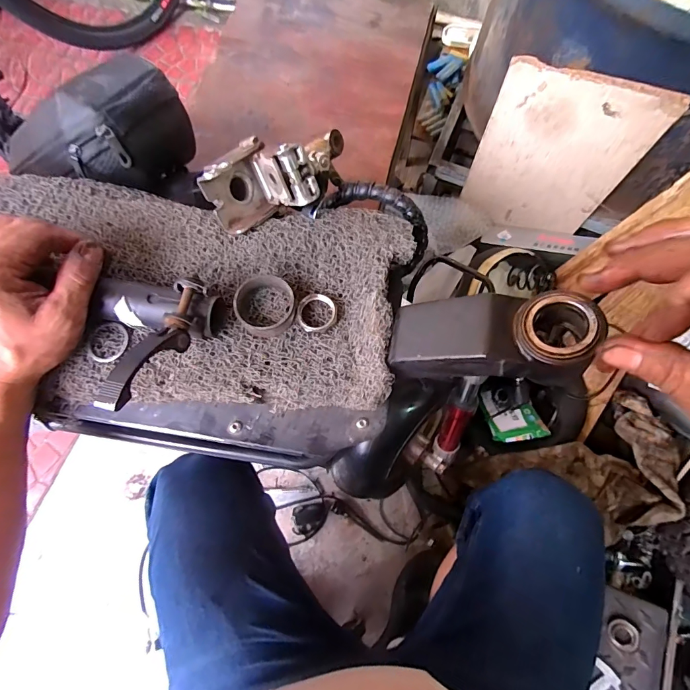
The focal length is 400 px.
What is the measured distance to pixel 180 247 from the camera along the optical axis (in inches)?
14.40

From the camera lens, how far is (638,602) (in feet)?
2.346

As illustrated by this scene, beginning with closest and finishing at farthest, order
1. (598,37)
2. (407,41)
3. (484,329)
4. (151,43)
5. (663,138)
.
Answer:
(484,329) < (598,37) < (663,138) < (407,41) < (151,43)

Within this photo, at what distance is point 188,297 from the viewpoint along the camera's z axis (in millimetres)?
310

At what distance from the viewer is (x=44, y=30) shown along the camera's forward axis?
1154 mm

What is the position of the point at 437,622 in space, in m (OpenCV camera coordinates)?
(0.114, 0.343, 0.489)

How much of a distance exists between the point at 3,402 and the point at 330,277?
0.270m

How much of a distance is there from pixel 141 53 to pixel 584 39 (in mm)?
1256

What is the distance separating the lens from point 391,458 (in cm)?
58.7

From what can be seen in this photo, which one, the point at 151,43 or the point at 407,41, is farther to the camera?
the point at 151,43

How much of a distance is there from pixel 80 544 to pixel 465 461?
2.649ft

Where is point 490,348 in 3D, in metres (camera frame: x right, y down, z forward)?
(0.095, 0.002, 0.260)

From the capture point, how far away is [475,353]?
0.266m

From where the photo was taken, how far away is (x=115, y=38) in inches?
47.52

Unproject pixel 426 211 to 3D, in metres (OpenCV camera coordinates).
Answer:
(0.159, -0.259, 0.769)

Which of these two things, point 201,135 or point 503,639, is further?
point 201,135

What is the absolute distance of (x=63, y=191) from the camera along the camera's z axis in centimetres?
38.9

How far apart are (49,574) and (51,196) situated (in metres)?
0.788

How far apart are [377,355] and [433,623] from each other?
0.395 m

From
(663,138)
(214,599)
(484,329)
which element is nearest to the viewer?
(484,329)

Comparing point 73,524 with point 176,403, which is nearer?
point 176,403

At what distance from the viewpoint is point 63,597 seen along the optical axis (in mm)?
794

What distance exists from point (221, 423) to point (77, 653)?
83.2 centimetres
